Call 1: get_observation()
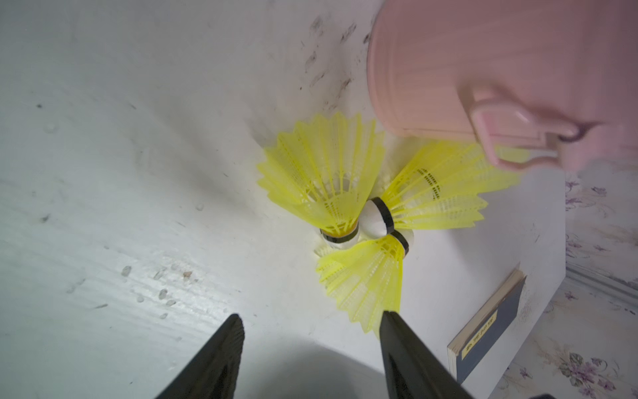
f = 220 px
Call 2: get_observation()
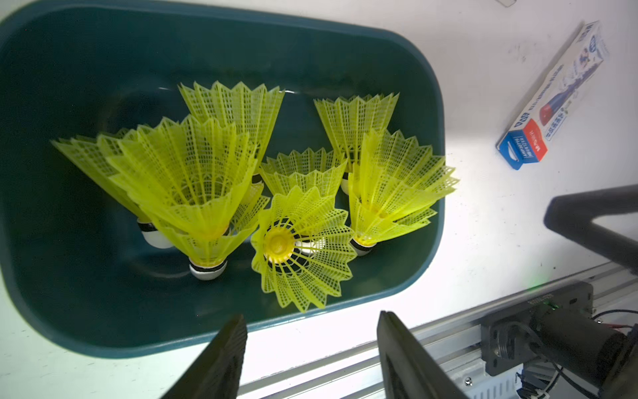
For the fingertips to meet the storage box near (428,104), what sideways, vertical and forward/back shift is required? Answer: 7.9 cm right / 7.1 cm up / 10.5 cm forward
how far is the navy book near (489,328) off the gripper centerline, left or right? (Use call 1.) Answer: 29.4 cm right
